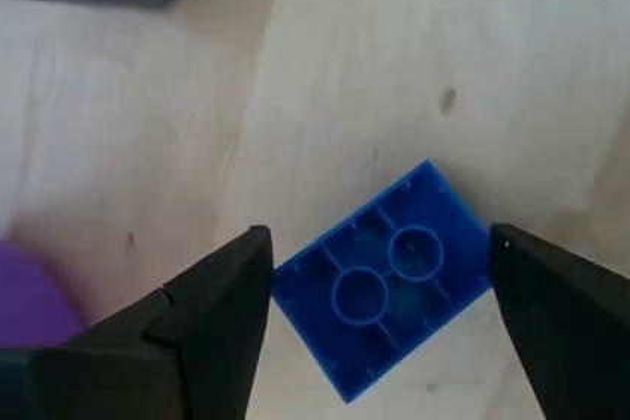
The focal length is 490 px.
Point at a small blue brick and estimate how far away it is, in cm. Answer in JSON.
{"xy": [385, 278], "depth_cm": 10.5}
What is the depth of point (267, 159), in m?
0.130
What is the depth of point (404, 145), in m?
0.117
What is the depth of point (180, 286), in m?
0.075
